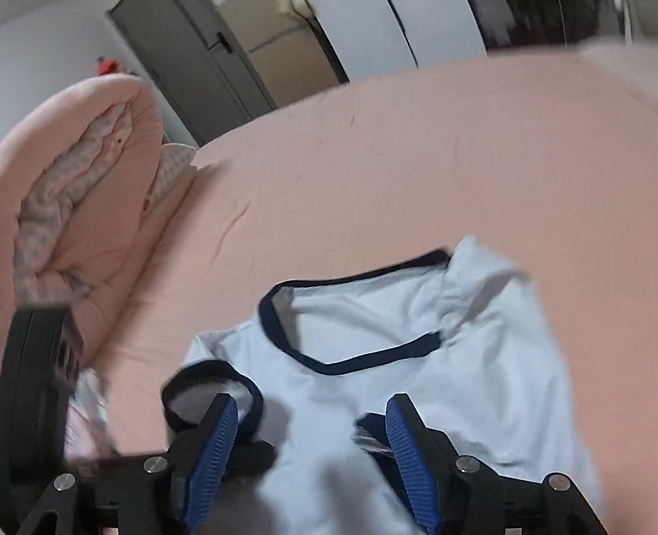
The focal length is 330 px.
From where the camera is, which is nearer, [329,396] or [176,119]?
[329,396]

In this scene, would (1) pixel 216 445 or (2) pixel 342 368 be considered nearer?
(1) pixel 216 445

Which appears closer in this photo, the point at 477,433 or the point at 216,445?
the point at 216,445

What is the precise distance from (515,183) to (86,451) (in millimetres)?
516

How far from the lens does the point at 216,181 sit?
2.529 ft

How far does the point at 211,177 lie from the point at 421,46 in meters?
1.38

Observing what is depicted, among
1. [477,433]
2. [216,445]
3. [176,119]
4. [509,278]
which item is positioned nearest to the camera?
[216,445]

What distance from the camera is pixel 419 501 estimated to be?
0.214 ft

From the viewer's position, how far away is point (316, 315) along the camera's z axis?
27.4 cm

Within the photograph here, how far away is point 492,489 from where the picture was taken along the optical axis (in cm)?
5.5

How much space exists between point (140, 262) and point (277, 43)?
170.3cm

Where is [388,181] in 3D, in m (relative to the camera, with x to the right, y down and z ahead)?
(0.075, -0.111, 0.405)

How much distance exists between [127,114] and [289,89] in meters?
1.49

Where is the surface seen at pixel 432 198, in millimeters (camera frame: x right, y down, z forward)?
(112, -77, 342)

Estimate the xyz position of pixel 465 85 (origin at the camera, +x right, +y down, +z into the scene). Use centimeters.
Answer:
(30.0, -41.4, 60.9)

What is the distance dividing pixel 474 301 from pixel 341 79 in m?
1.91

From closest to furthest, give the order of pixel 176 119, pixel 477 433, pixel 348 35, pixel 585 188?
pixel 477 433
pixel 585 188
pixel 348 35
pixel 176 119

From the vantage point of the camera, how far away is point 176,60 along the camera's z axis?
2.08 metres

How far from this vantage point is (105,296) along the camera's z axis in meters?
0.45

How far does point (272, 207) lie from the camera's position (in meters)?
0.49

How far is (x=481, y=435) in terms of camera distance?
135mm

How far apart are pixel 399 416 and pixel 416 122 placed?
0.55 metres

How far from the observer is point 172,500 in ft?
0.18
